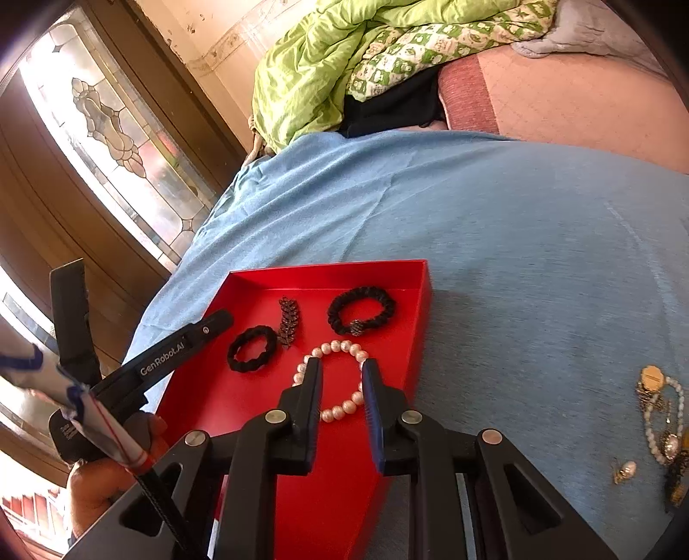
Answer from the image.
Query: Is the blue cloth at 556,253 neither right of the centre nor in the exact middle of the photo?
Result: no
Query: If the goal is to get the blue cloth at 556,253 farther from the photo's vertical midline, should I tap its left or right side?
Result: left
